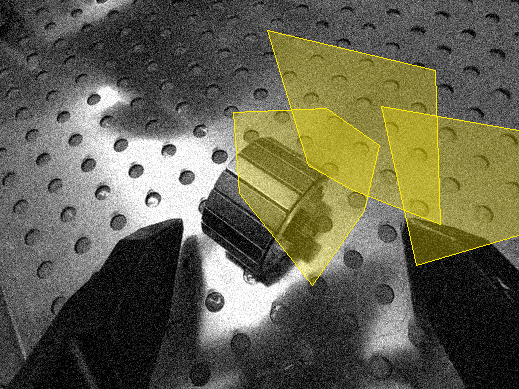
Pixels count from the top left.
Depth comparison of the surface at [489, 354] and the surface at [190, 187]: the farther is the surface at [190, 187].
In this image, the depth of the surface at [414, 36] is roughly 14 cm.
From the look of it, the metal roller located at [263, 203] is 8 cm from the camera.
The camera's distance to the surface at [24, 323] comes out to 10 cm.
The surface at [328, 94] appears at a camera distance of 13 cm.
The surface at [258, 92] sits 13 cm from the camera.
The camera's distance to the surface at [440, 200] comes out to 11 cm.
